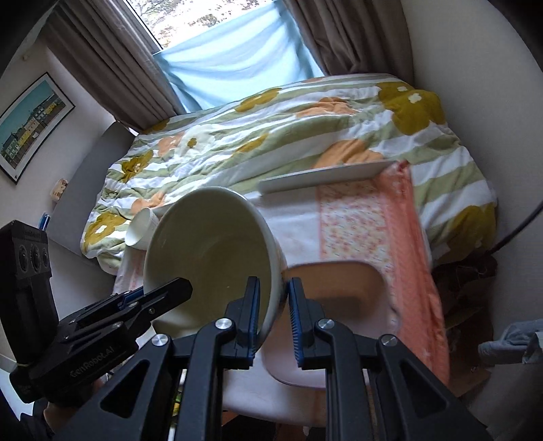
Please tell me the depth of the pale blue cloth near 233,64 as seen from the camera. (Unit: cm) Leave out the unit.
108.3
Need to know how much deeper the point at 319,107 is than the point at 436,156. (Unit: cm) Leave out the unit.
31.9
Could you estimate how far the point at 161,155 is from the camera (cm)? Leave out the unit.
110.0
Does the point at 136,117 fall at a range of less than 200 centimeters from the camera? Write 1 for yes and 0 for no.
1
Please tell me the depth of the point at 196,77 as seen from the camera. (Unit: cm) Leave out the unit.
115.8
